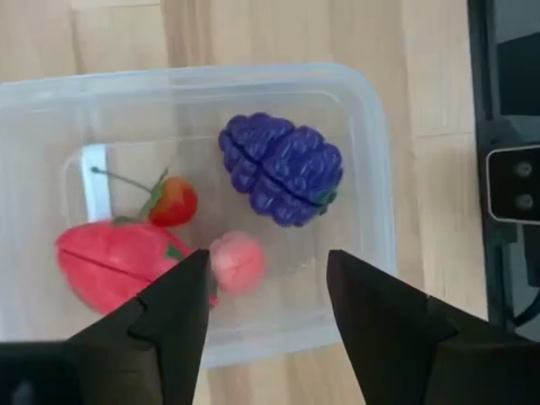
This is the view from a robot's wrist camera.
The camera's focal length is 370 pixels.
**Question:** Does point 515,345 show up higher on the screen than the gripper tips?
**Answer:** No.

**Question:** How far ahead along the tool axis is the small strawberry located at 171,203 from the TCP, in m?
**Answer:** About 0.068 meters along the axis.

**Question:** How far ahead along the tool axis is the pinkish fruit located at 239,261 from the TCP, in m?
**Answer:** About 0.057 meters along the axis.

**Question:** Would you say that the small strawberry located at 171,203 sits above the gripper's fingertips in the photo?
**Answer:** Yes.

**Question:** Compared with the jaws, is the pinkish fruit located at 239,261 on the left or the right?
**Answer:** Left, I think.

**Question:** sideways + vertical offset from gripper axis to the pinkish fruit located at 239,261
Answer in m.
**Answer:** The gripper should go 0.010 meters to the left and 0.028 meters down.

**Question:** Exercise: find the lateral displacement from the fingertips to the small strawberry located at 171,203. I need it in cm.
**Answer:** About 4.3 centimeters to the left.

